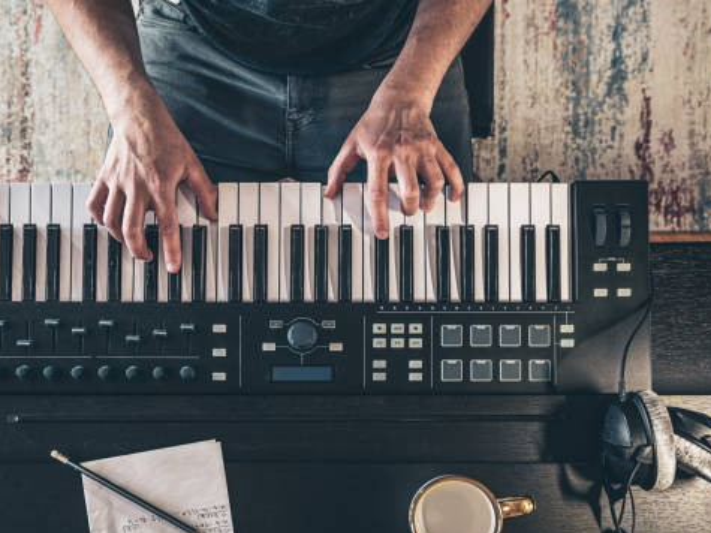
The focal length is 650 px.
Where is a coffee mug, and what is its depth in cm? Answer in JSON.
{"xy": [460, 518], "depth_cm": 70.1}
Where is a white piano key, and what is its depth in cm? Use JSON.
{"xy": [541, 237], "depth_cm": 75.0}
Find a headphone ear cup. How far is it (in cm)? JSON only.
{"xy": [659, 439], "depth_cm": 67.7}
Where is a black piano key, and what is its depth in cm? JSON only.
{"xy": [5, 264], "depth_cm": 74.6}
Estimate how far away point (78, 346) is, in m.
0.742
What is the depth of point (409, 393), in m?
0.742
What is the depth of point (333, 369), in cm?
74.2
